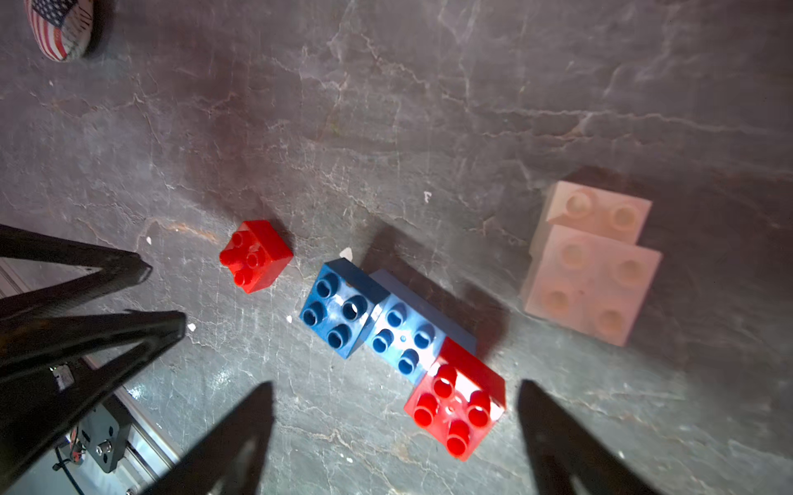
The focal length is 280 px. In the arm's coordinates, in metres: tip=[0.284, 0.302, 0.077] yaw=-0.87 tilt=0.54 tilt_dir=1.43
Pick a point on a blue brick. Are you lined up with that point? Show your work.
Blue brick: pixel (409, 334)
Where the gripper would land: (426, 349)
Error right in the picture ≈ -0.010 m
Error up in the picture ≈ 0.004 m
Picture right, in the arm's axes = (cos(yaw), sin(yaw)) = (cos(-0.87), sin(-0.87)) = (0.645, -0.764)
Picture up, in the arm's axes = (-sin(yaw), cos(yaw)) = (0.764, 0.645)
Move = error right × picture right + error up × picture up = -0.010 × (0.645, -0.764) + 0.004 × (0.764, 0.645) = (-0.003, 0.010) m
Target = tip + move = (0.284, 0.302) + (-0.003, 0.010) = (0.281, 0.312) m
Length of the move = √((-0.003)² + 0.010²) = 0.010 m
Lined up (within 0.02 m)? 0.010 < 0.02, so yes
